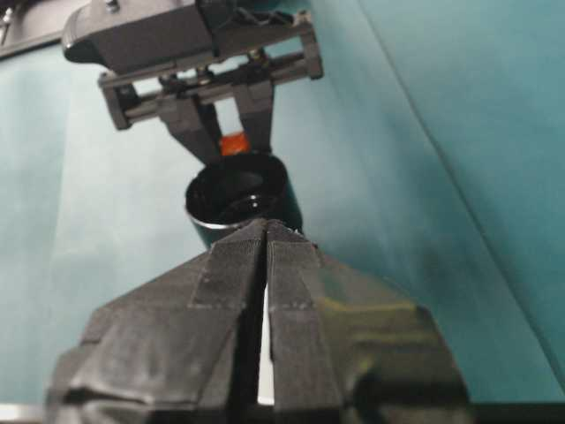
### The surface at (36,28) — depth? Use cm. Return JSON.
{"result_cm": 80.2}

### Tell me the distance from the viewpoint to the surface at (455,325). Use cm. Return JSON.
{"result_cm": 36.3}

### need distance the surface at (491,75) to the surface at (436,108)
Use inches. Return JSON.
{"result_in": 2.6}

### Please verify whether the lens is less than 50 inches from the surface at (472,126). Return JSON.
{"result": true}

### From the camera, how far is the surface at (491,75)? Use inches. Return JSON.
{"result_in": 20.3}

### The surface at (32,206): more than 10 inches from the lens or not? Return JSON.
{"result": true}

